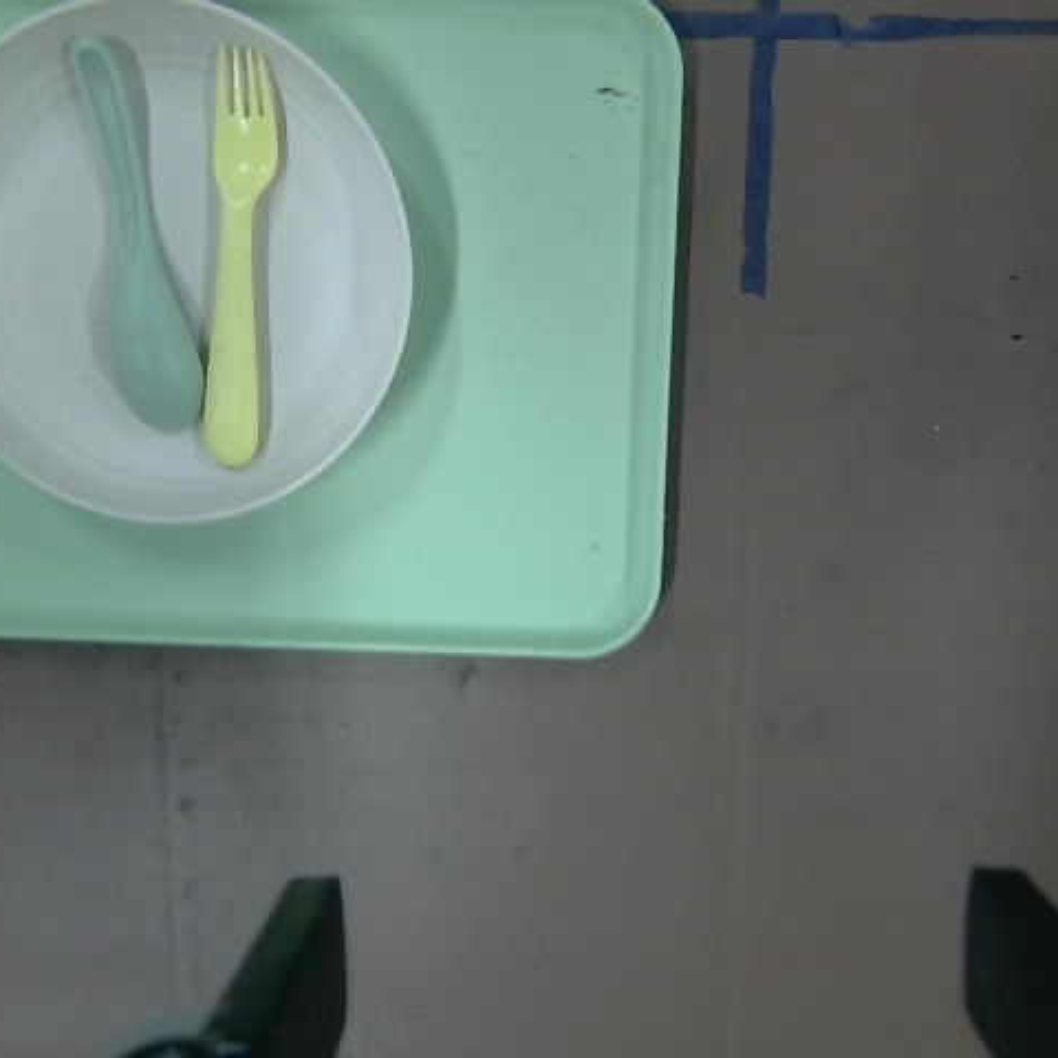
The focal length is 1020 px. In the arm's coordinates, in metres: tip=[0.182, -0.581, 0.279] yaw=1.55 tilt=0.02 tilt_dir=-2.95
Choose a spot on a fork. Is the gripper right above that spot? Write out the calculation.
Fork: pixel (247, 104)
Where the gripper would land: (610, 614)
Offset right in the picture ~ -0.134 m
Offset up in the picture ~ 0.204 m
Picture right, in the arm's axes = (cos(yaw), sin(yaw)) = (cos(1.55), sin(1.55)) = (0.021, 1.000)
Picture up, in the arm's axes = (-sin(yaw), cos(yaw)) = (-1.000, 0.021)
Move = offset right * picture right + offset up * picture up = -0.134 * (0.021, 1.000) + 0.204 * (-1.000, 0.021) = (-0.207, -0.130) m
New position = tip + move = (0.182, -0.581) + (-0.207, -0.130) = (-0.025, -0.711) m
Distance to move = sqrt((-0.207)**2 + (-0.130)**2) = 0.244 m
Lined up (within 0.02 m)? 0.244 >= 0.02, so no
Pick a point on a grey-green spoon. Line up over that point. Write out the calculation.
Grey-green spoon: pixel (155, 353)
Where the gripper would land: (610, 614)
Offset right in the picture ~ -0.180 m
Offset up in the picture ~ 0.111 m
Picture right, in the arm's axes = (cos(yaw), sin(yaw)) = (cos(1.55), sin(1.55)) = (0.021, 1.000)
Picture up, in the arm's axes = (-sin(yaw), cos(yaw)) = (-1.000, 0.021)
Move = offset right * picture right + offset up * picture up = -0.180 * (0.021, 1.000) + 0.111 * (-1.000, 0.021) = (-0.115, -0.178) m
New position = tip + move = (0.182, -0.581) + (-0.115, -0.178) = (0.067, -0.759) m
Distance to move = sqrt((-0.115)**2 + (-0.178)**2) = 0.212 m
Lined up already (within 0.02 m)? 0.212 >= 0.02, so no
